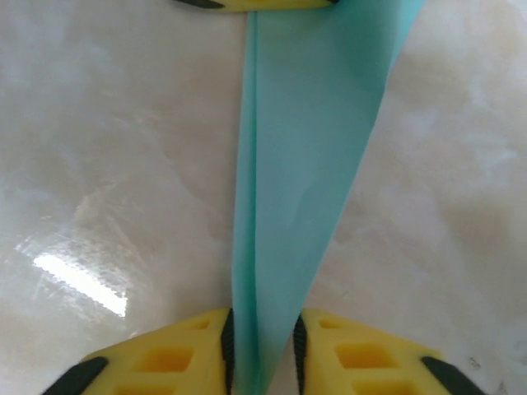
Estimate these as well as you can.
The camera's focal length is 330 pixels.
From the tips of the fingers, how far is it to the turquoise paper at <319, 65>? Reply in plain English. -> 78 millimetres.
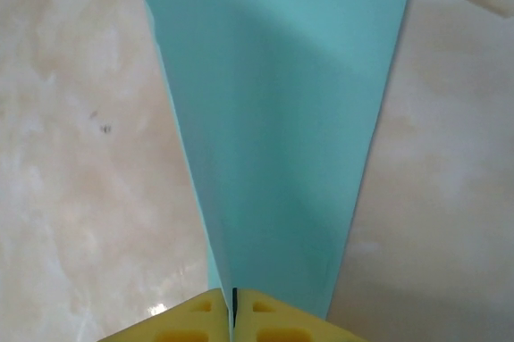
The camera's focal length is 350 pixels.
From the tips of the fingers, how far is it to the turquoise paper at <276, 44>? Reply in plain English. -> 85 millimetres.
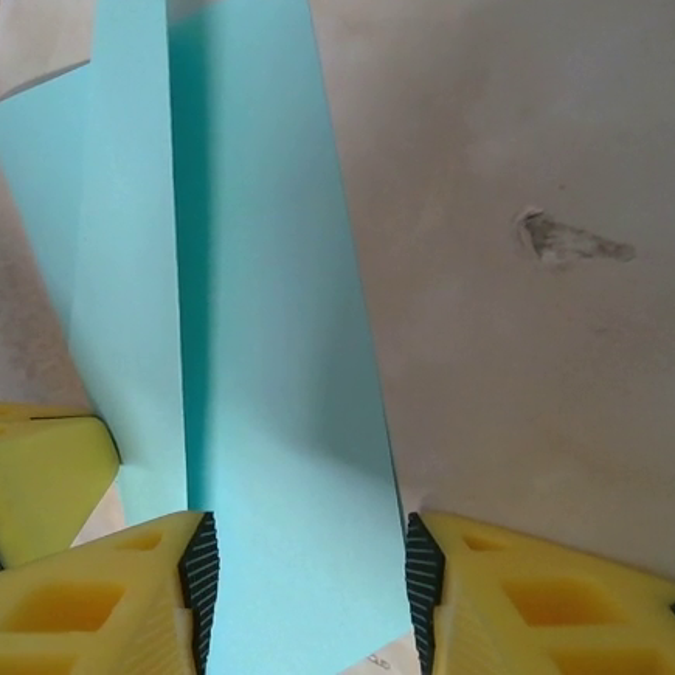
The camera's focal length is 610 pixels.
From the tips of the fingers, how far is it to the paper at <284, 441>? Reply in plain English. -> 19 millimetres.
